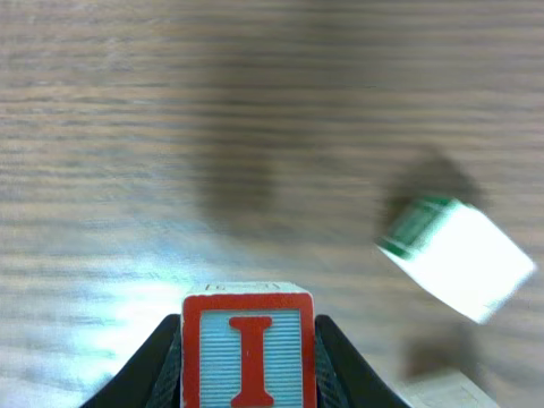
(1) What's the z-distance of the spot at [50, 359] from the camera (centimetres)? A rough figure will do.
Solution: 15
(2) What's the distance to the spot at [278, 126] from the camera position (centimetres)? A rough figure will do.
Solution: 16
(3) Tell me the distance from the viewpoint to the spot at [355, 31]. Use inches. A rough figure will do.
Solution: 6
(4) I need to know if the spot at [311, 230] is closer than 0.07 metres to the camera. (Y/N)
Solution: N
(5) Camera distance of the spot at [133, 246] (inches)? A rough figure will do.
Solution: 6
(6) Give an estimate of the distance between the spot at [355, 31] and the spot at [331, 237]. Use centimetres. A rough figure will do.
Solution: 9
